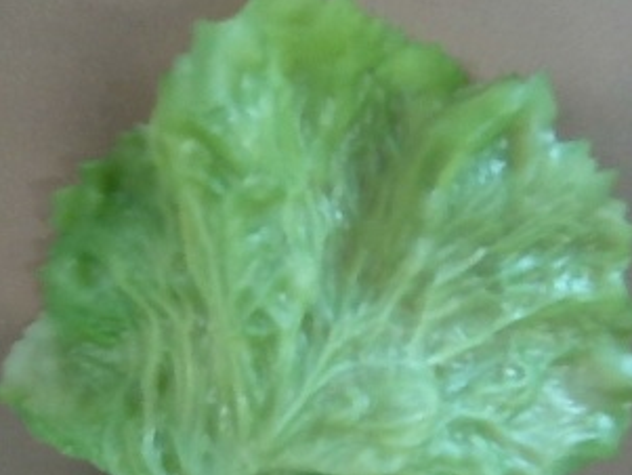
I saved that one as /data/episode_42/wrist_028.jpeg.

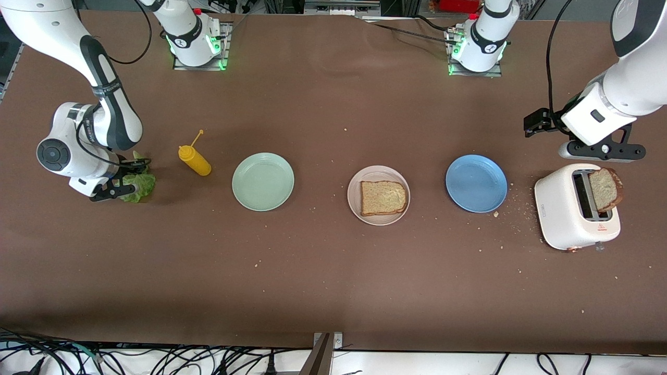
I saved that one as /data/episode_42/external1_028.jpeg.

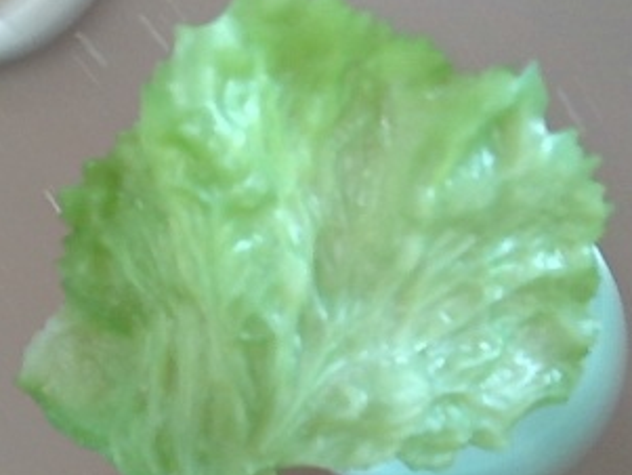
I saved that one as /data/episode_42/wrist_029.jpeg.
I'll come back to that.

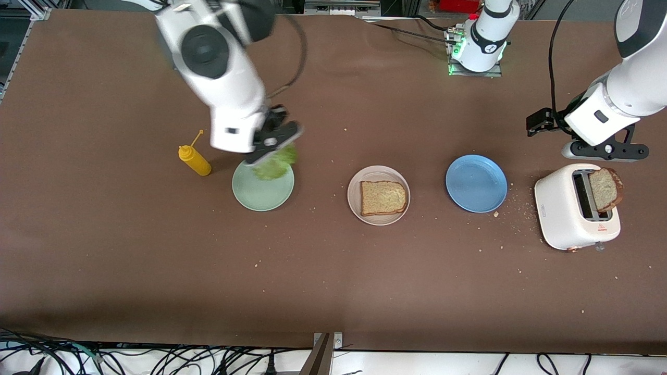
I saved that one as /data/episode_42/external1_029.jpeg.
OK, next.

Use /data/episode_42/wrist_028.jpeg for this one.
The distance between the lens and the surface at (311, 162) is 5.4 inches.
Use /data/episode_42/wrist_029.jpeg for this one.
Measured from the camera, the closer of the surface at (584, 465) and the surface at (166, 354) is the surface at (166, 354).
